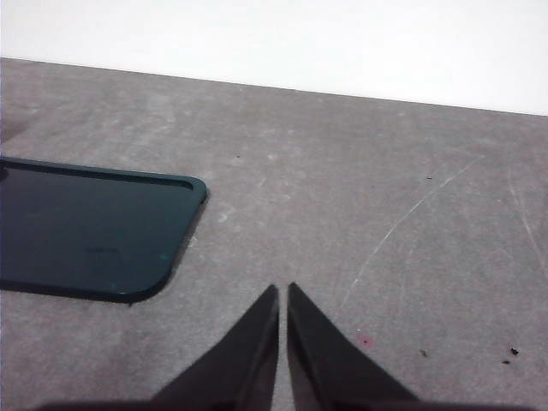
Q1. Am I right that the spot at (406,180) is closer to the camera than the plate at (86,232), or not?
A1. No

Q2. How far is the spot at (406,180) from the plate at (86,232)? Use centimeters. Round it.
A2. 33 centimeters

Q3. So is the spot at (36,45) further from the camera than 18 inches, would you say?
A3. Yes

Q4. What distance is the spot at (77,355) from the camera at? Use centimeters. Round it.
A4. 23 centimeters

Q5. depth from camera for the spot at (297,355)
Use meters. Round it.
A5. 0.10 meters

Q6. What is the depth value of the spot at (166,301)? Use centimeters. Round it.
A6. 27 centimeters

